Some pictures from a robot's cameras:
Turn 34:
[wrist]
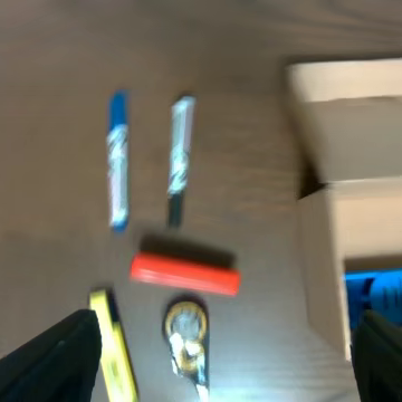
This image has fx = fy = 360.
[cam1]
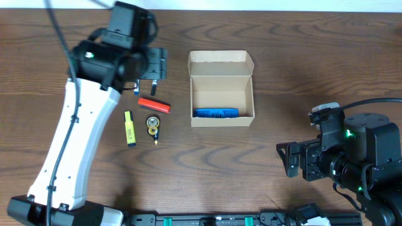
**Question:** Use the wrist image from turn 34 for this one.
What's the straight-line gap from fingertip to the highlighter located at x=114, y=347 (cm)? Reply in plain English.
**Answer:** That's about 29.1cm.

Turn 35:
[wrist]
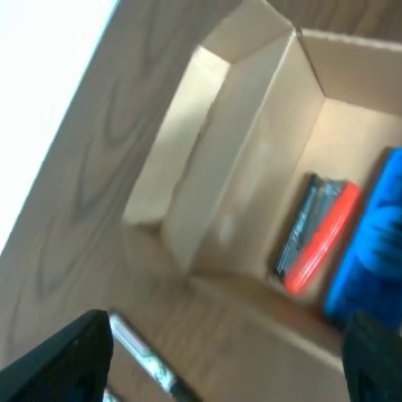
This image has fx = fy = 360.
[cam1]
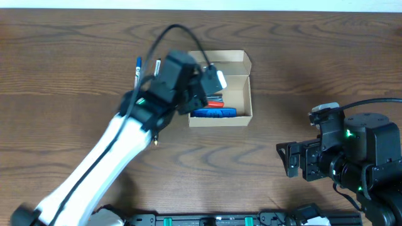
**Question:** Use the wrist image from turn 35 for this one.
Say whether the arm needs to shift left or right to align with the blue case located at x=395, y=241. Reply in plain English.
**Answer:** Confirmed: right.

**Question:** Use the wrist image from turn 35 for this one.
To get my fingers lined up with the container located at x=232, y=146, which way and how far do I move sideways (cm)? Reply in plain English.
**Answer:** 0.7cm right, roughly.

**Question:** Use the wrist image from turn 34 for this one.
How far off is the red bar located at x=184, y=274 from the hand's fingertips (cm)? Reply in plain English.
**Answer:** 24.3cm.

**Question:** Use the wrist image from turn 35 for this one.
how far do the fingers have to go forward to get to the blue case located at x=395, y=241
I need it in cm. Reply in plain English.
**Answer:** Approximately 15.3cm.

